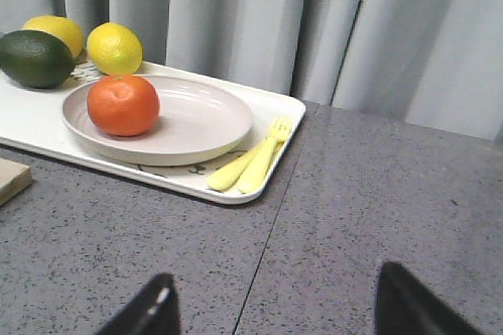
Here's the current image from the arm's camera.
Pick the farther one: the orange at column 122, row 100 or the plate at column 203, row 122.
the plate

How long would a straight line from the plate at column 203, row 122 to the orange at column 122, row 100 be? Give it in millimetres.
114 mm

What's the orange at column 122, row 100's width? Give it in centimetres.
7.0 cm

